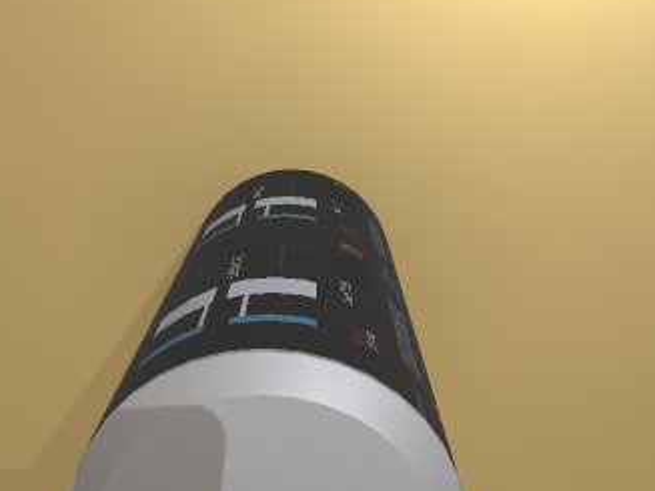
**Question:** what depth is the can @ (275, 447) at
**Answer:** 103 mm.

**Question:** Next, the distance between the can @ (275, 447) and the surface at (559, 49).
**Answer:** 155 mm.

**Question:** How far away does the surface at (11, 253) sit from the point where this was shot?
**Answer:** 235 mm.

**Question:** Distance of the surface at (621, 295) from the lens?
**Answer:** 240 mm.

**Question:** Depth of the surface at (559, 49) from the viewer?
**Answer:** 223 mm.

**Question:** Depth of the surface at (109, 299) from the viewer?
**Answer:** 239 mm.

